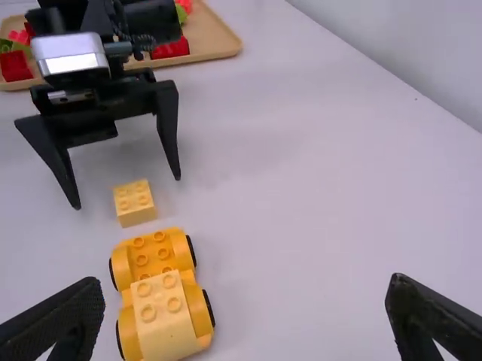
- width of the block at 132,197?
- 31 millimetres
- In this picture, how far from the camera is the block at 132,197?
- 263 millimetres
